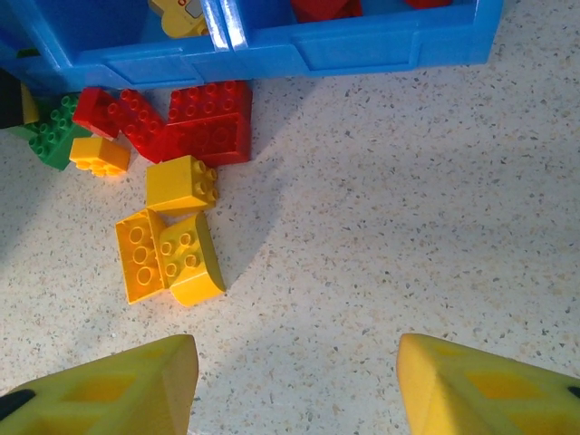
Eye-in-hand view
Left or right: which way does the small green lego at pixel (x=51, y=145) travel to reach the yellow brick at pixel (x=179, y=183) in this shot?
Right
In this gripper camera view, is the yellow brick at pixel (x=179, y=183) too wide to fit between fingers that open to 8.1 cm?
No
